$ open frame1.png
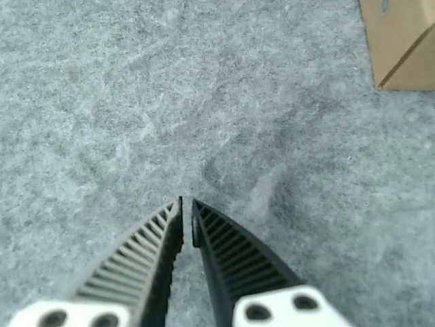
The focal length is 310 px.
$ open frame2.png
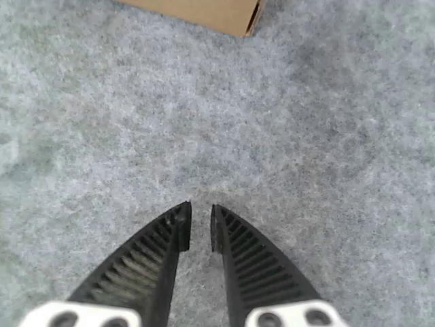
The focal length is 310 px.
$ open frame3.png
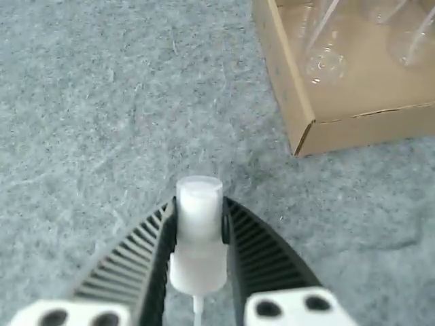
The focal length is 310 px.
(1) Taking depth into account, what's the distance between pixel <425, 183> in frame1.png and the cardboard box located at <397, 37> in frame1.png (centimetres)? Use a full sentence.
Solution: The distance of pixel <425, 183> in frame1.png from the cardboard box located at <397, 37> in frame1.png is about 7 cm.
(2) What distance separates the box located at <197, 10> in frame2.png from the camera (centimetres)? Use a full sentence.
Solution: From where the picture was taken, the box located at <197, 10> in frame2.png is about 13 cm away.
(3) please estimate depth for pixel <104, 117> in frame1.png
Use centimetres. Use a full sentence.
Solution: From where the picture was taken, pixel <104, 117> in frame1.png is about 17 cm away.
